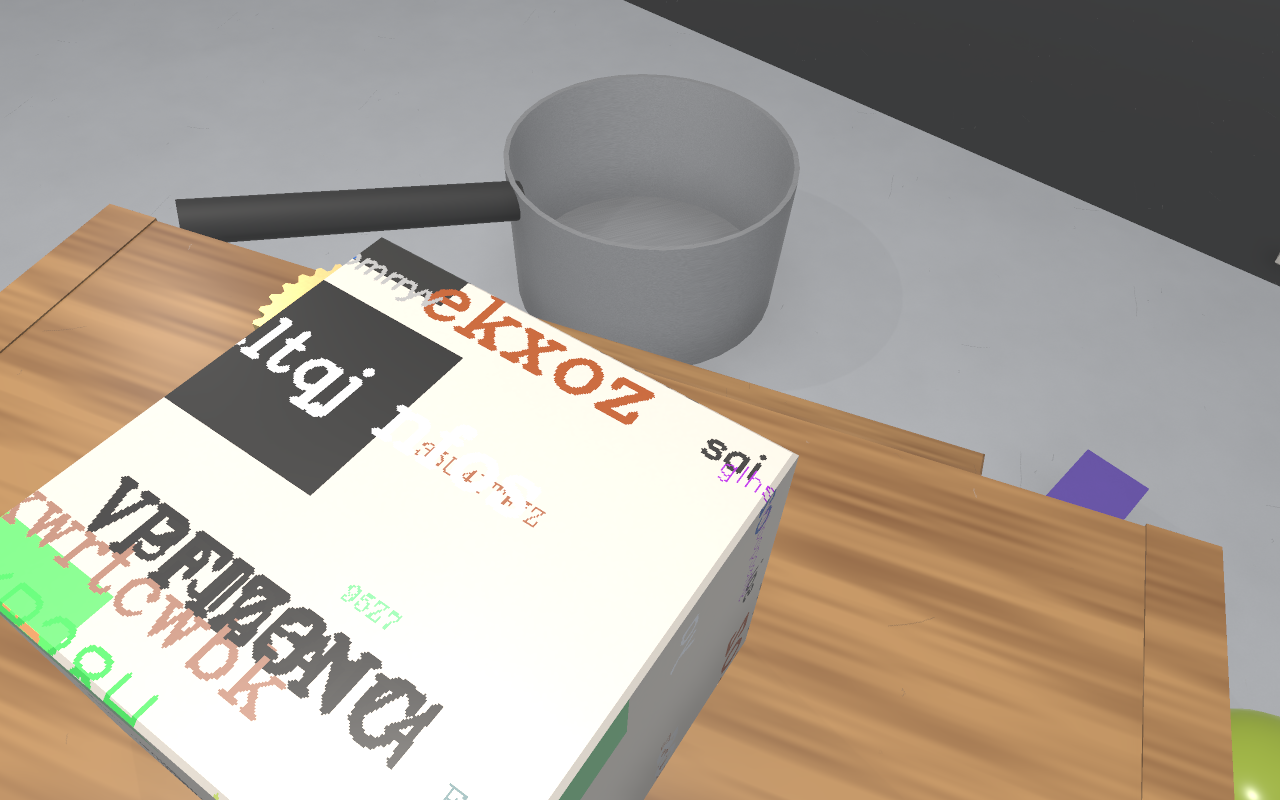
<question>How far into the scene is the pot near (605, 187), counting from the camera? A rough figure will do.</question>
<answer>Roughly 0.63 m from the viewpoint.</answer>
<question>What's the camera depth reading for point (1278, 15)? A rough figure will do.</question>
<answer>Estimated at 2.20 m.</answer>
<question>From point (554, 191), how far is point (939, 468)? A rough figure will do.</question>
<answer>roughly 0.44 m</answer>
